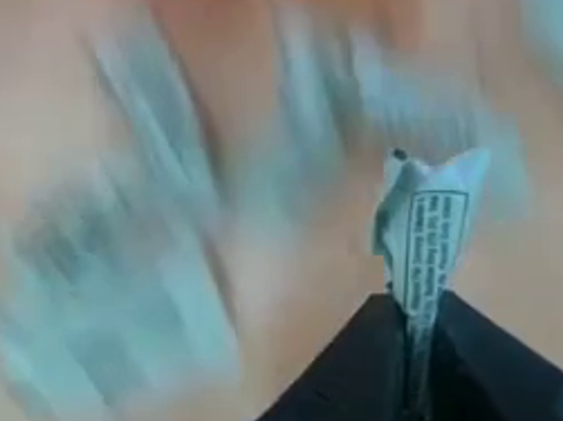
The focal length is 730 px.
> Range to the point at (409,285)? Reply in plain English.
The point at (409,285) is at a depth of 4.0 in.
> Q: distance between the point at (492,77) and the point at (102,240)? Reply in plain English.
As the crow flies, the point at (492,77) to the point at (102,240) is 4.6 in.
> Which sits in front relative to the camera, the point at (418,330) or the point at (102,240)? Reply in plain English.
Looking at the point at (418,330) and the point at (102,240), the camera sits closer to the point at (418,330).
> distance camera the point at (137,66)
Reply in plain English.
The range from the camera to the point at (137,66) is 8.1 in.
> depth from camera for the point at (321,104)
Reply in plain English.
From the lens, the point at (321,104) is about 7.5 in away.
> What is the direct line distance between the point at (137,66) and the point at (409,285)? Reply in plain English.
Measured point to point, the point at (137,66) and the point at (409,285) are 5.1 in apart.
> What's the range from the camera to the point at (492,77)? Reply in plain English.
The photo places the point at (492,77) at a depth of 7.6 in.
